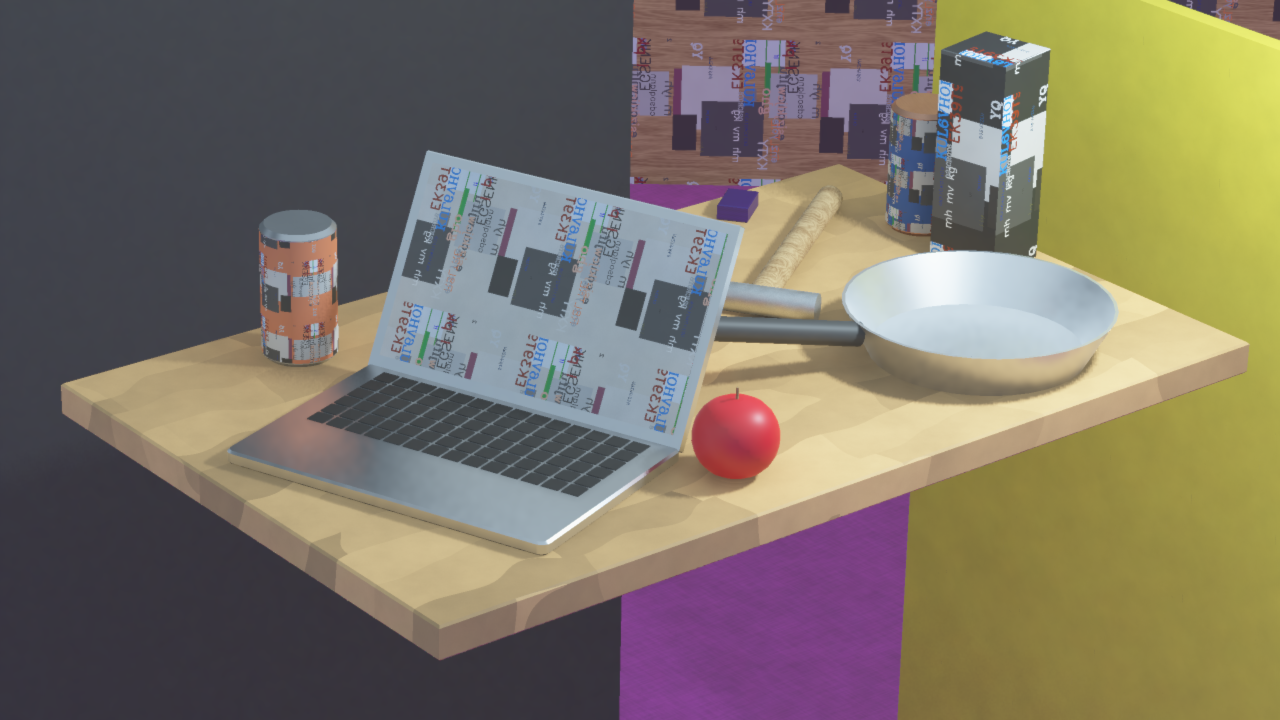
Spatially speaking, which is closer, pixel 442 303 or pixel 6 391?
pixel 442 303

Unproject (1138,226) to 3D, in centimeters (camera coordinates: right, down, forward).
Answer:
(47.5, -12.7, 350.0)

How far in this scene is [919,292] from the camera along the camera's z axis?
3.283m

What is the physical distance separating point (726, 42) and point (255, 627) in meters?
2.402

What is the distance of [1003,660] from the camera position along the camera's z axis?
3814 millimetres

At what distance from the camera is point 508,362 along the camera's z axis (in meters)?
3.067

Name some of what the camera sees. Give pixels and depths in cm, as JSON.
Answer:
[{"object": "block", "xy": [737, 205], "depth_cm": 346.8}, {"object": "pan", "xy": [959, 321], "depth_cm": 325.6}]

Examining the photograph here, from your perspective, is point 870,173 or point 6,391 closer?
point 6,391

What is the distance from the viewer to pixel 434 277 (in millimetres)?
3110

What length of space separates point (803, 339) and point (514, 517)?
374mm

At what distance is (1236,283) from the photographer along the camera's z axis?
11.210ft

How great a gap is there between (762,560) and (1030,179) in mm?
1567

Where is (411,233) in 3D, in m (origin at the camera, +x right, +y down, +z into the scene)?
(-0.194, -0.108, 3.127)

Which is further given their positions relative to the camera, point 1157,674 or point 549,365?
point 1157,674

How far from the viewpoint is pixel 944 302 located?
329.0 cm

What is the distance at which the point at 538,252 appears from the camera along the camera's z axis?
3069 millimetres

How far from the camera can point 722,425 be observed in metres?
2.928

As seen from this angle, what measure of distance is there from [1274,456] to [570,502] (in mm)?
844
